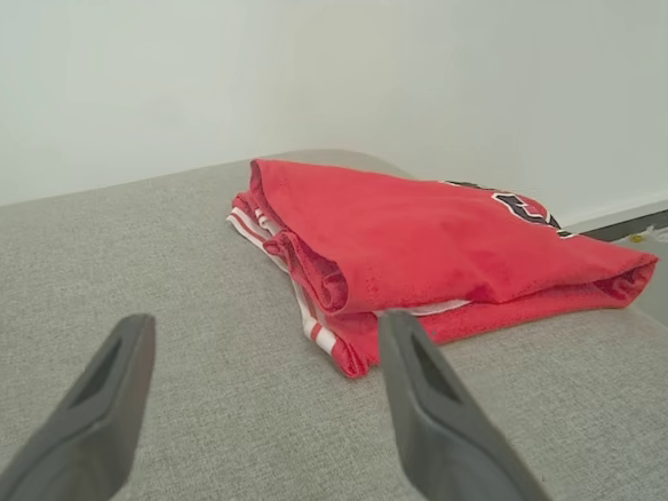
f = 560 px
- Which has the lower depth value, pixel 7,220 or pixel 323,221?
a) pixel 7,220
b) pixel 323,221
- b
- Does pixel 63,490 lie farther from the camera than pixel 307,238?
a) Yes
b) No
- b
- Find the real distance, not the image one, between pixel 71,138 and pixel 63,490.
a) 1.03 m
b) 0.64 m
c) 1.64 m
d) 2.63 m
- b
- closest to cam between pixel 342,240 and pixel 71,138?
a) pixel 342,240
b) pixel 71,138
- a
